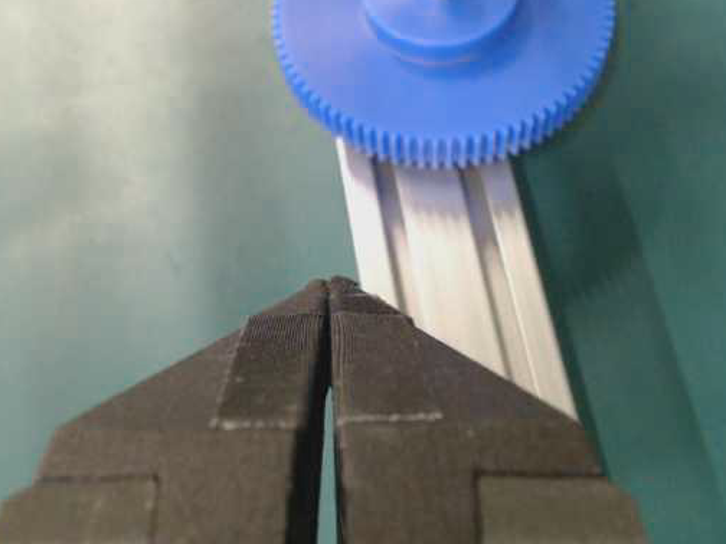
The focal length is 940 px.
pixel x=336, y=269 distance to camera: 14 inches
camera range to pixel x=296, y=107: 15 inches
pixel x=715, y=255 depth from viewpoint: 13 inches
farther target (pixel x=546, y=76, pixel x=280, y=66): pixel x=280, y=66
